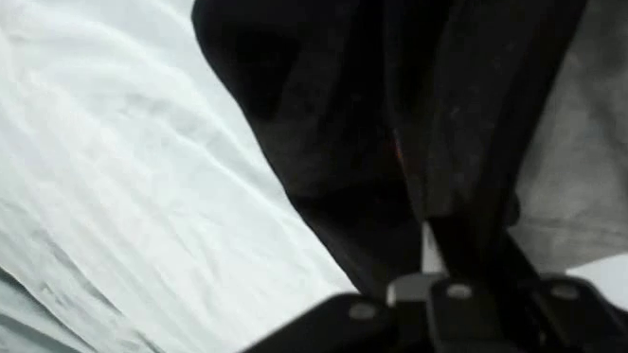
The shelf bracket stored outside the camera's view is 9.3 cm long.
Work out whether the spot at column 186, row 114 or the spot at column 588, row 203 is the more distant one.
spot at column 186, row 114
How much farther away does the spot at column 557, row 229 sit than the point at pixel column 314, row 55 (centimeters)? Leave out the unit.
7.6
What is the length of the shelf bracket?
The shelf bracket is 9.3 cm long.
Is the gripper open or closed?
It looks closed, though it's hard to be sure.
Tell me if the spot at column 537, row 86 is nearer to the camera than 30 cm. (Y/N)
Y
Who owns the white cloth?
Can't tell from the photo.
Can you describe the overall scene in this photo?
A black item, which looks like fabric, lies against a wrinkled pale white cloth on the left, with a grey surface on the right. Dark mechanical parts, likely the gripper's, show at the bottom edge. The picture is somewhat blurry.
